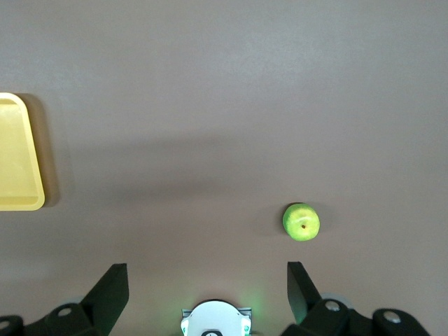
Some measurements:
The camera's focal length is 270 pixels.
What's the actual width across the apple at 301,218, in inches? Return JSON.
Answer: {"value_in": 3.0}
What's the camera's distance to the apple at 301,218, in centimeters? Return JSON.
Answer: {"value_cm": 58.1}
